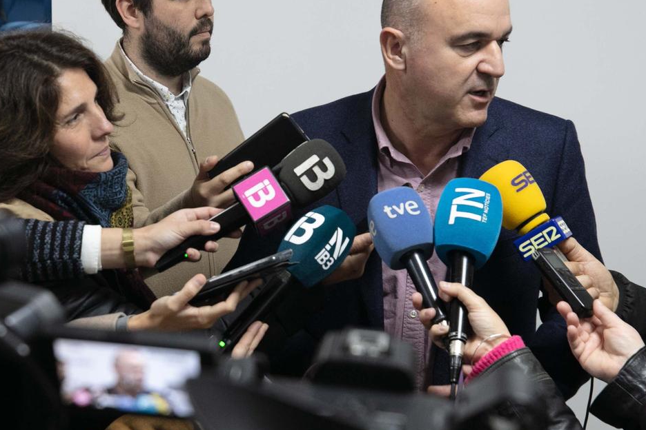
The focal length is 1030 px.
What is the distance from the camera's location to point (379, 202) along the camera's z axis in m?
1.66

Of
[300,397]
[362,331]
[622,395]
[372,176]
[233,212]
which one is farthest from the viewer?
[372,176]

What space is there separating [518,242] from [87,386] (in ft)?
3.83

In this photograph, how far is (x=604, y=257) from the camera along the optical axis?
2.81m

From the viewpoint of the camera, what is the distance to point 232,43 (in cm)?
281

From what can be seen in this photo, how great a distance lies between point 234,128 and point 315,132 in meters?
0.61

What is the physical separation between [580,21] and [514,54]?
0.56 ft

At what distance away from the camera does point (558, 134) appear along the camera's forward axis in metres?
2.05

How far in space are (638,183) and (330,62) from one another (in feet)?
2.78

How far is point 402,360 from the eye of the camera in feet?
2.20

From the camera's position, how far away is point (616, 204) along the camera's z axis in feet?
9.05

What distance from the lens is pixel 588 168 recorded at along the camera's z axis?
2738mm

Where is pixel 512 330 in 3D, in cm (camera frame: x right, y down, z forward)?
(36, 22, 200)

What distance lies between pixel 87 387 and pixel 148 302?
3.65 ft

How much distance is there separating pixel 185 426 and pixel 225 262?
0.90 metres

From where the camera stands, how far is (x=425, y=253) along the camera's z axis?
5.36 ft

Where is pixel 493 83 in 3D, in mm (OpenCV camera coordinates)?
(313, -246, 1982)

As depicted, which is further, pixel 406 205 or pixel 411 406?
pixel 406 205

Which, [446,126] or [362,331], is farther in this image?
[446,126]

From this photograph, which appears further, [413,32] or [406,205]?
[413,32]

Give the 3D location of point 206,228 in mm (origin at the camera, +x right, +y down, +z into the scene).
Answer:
(-188, 22, 1654)

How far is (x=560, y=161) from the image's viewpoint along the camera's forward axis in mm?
2046

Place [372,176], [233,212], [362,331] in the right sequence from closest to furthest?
[362,331], [233,212], [372,176]
